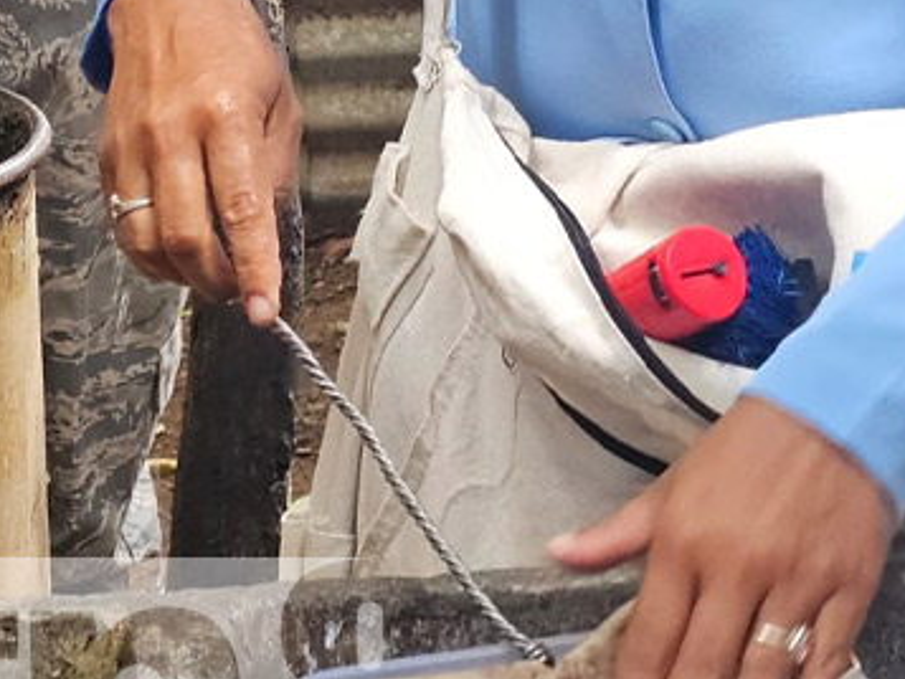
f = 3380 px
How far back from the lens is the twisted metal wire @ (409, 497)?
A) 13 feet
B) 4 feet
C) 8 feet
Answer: B
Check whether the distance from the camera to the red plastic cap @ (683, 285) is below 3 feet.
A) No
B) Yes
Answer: A
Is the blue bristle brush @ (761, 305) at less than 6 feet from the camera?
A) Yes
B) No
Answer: A
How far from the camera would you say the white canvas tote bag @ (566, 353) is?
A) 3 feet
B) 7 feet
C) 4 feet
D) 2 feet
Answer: C
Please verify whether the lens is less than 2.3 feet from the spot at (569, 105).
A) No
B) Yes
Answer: A
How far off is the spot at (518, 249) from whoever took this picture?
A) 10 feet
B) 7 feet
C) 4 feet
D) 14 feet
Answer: C
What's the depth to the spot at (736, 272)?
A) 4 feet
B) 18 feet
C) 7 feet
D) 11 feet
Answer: A
